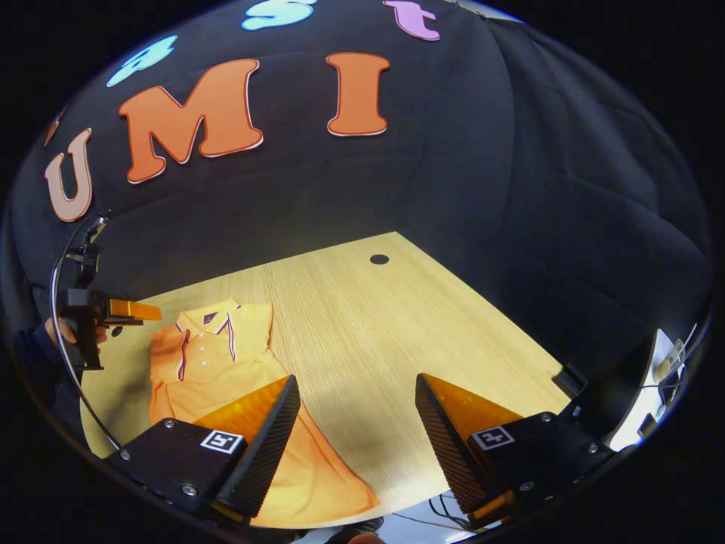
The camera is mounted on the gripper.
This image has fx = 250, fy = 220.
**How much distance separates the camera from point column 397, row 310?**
47 cm

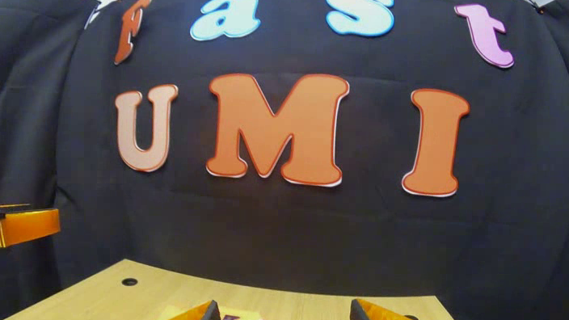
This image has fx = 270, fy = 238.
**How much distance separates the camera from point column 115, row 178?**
75 cm

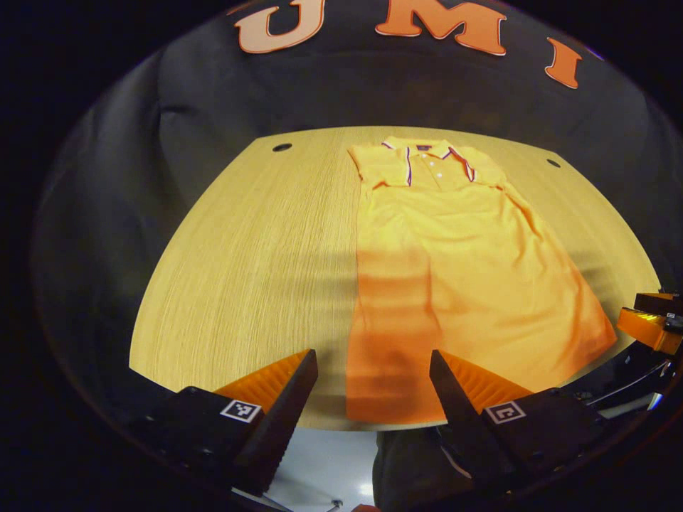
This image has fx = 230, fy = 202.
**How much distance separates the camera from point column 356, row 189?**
37 cm

